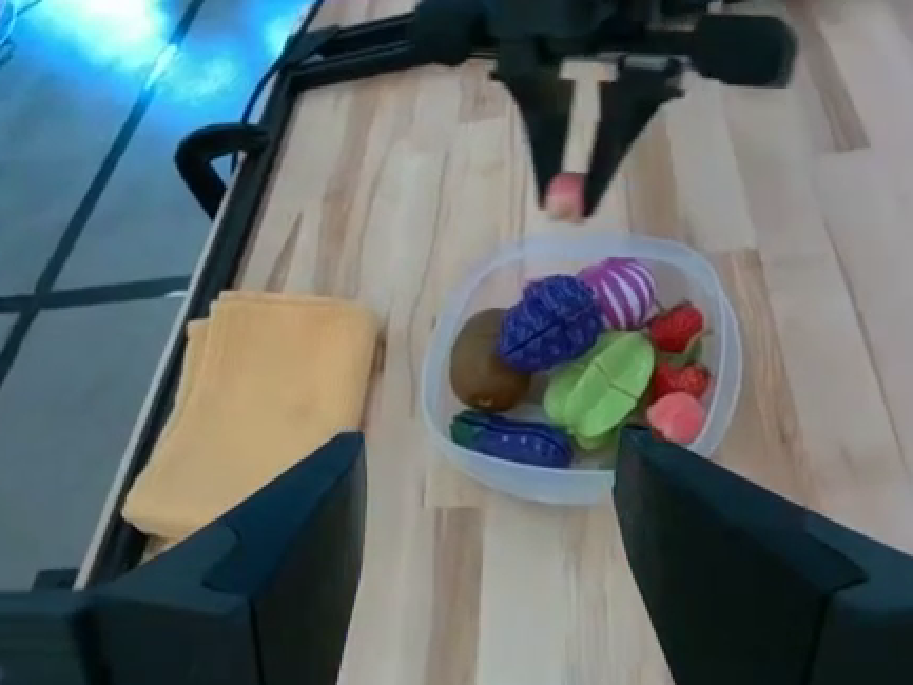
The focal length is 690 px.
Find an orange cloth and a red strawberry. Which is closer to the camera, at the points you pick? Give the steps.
Orange cloth: pixel (277, 365), depth: about 47.1 cm
Red strawberry: pixel (680, 323), depth: about 39.4 cm
Comparison: 39.4 < 47.1
Closer to the camera: red strawberry
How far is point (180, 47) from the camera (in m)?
2.944
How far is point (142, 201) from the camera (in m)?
2.263
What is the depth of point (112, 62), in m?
3.052
